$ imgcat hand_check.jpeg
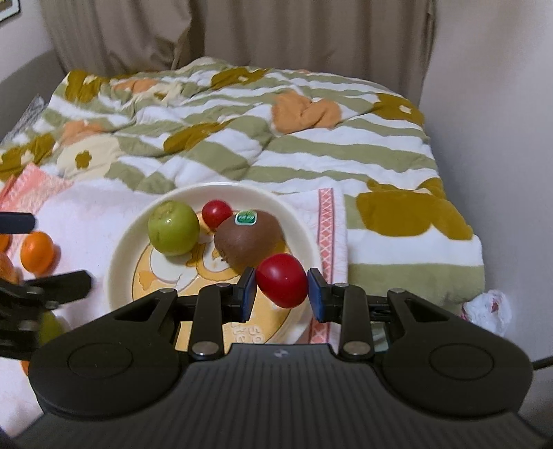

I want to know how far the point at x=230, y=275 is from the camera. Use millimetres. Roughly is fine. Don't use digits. Two hundred thirty-five millimetres.
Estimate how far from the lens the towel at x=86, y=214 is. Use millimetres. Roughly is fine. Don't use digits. Two hundred ninety millimetres.
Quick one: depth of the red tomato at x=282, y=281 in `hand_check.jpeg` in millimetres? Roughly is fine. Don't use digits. One hundred thirty-four millimetres.
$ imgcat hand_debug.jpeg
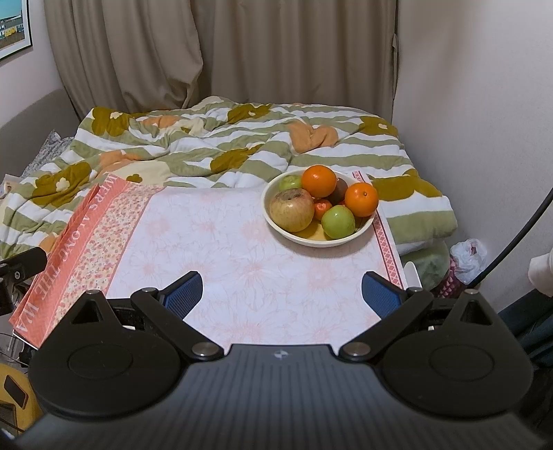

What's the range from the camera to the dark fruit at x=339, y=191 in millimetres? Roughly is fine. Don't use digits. Four hundred fifty-six millimetres.
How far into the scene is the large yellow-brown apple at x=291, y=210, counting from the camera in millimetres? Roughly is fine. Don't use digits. Three hundred ninety-one millimetres.
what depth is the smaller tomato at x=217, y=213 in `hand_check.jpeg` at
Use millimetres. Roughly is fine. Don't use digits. Two hundred fifty-four millimetres.
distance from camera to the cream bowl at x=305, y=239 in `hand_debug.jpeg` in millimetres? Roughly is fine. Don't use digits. Three hundred eighty-two millimetres.
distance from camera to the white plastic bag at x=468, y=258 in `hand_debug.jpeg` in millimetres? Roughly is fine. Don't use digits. Six hundred seventy-four millimetres.
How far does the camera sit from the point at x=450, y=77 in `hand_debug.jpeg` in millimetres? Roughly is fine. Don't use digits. Seven hundred forty-one millimetres.
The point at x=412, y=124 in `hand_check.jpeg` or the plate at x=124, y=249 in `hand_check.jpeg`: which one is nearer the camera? The plate at x=124, y=249 in `hand_check.jpeg`.
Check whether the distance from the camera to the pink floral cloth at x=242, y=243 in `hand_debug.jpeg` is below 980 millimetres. Yes.
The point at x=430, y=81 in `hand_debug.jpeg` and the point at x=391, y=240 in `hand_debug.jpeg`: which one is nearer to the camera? The point at x=391, y=240 in `hand_debug.jpeg`.
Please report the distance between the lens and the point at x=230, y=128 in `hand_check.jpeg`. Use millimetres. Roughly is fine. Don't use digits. Six hundred fifty millimetres.
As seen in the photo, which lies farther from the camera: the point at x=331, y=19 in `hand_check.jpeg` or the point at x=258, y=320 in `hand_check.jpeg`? The point at x=331, y=19 in `hand_check.jpeg`.
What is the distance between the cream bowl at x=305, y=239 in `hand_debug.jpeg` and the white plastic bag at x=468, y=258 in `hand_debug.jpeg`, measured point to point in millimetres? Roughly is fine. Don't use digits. Six hundred sixty-four millimetres.
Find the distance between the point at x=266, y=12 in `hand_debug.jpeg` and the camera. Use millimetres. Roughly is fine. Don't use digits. One thousand ninety-nine millimetres.
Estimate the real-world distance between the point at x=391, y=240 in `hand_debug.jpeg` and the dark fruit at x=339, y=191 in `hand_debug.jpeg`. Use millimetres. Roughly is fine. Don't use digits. One hundred twenty-nine millimetres.
